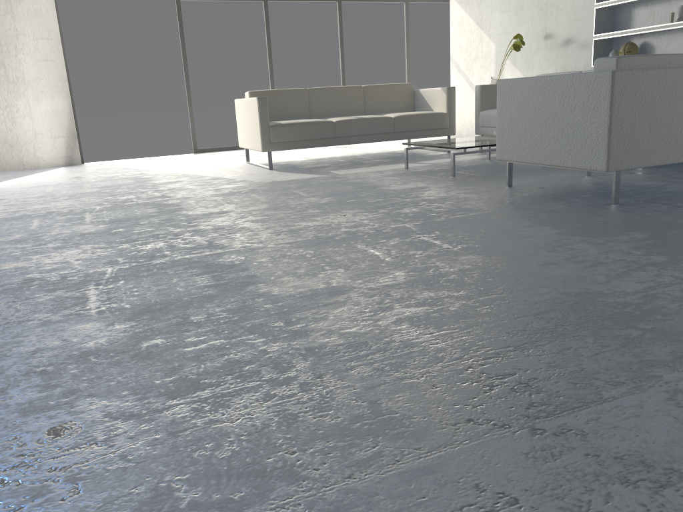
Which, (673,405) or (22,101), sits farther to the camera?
(22,101)

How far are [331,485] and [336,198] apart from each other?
256 cm

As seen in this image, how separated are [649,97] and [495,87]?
282 centimetres

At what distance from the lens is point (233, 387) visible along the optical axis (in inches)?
46.0

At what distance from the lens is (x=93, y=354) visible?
4.49 ft

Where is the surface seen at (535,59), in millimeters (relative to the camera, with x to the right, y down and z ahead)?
(1886, -1918, 5757)

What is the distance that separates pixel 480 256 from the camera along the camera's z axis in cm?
200

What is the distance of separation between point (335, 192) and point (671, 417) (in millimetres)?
2714

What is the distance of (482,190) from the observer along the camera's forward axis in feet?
10.9

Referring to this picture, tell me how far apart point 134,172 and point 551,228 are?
4.12 meters

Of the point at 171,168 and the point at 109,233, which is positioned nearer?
the point at 109,233

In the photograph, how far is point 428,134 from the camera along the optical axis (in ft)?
17.8

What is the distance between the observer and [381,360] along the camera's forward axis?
4.10ft

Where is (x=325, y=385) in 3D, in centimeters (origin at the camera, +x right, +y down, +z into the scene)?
(-3, 25, 116)

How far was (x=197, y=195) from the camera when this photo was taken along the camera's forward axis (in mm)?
3761

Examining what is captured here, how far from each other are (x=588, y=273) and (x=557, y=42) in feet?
14.5

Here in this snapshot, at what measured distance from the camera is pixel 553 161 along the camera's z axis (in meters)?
2.93

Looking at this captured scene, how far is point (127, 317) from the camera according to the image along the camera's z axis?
1.60 metres

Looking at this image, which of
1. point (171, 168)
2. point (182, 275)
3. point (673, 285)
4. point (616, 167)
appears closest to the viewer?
point (673, 285)

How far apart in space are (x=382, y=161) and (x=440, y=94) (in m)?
1.01

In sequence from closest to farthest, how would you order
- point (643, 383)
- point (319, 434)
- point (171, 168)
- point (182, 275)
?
1. point (319, 434)
2. point (643, 383)
3. point (182, 275)
4. point (171, 168)

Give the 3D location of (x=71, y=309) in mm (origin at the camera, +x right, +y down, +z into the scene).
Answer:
(-773, 153, 1690)

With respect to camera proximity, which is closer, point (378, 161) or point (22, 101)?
point (378, 161)
